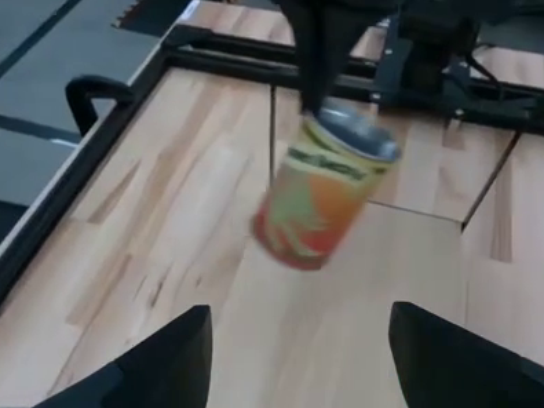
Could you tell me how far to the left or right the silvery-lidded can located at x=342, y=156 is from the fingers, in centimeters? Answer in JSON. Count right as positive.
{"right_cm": 3.9}
